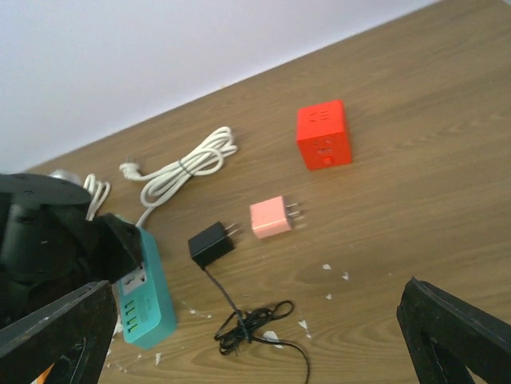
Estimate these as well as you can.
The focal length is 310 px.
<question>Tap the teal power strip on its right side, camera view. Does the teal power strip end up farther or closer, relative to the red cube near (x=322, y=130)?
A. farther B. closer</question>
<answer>A</answer>
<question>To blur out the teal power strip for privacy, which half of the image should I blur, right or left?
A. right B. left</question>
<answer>B</answer>
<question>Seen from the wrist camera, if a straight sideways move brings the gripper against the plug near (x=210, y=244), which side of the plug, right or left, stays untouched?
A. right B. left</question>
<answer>B</answer>
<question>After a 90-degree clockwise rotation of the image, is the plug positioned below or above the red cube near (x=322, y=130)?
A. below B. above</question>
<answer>B</answer>
